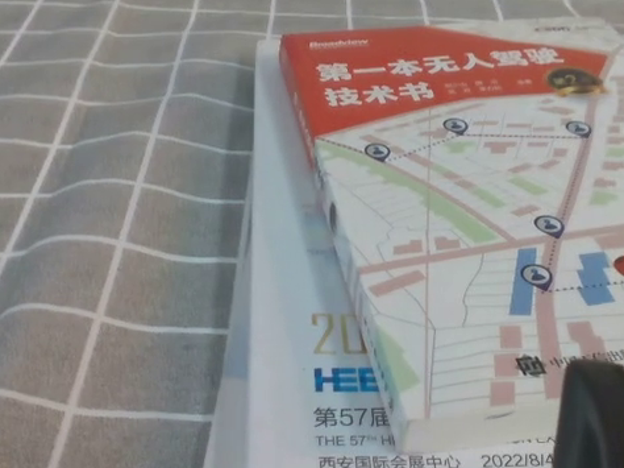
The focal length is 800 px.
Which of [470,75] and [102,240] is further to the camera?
[470,75]

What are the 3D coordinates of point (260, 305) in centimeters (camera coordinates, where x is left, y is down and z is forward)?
(1.8, 2.5, 27.6)

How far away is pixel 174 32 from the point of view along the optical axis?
0.469 meters

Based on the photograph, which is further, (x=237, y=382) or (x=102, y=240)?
(x=102, y=240)

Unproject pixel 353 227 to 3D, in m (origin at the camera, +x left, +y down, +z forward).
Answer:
(-0.015, -0.002, 0.284)

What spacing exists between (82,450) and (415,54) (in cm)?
23.7

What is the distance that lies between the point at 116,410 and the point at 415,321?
10.1cm

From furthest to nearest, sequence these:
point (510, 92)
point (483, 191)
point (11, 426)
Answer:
point (510, 92) > point (483, 191) > point (11, 426)

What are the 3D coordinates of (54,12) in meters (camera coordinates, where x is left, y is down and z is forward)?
(0.154, -0.133, 0.487)

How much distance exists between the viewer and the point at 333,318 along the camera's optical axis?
27.1cm

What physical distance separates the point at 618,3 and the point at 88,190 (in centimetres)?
36.9

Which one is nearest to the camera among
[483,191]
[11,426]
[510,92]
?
[11,426]

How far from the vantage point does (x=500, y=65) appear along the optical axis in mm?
377

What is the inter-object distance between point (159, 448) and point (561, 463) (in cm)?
16.1

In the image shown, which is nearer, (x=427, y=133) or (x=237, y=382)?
(x=237, y=382)

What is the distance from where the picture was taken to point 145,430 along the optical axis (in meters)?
0.254

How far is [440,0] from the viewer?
0.521 m

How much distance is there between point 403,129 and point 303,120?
4.4 centimetres

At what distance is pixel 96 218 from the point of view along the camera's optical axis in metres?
0.326

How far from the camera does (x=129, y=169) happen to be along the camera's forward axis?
35.3 centimetres

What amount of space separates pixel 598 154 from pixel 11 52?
0.314 m

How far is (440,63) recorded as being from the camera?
1.236 ft

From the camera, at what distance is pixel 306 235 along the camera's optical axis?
0.304m
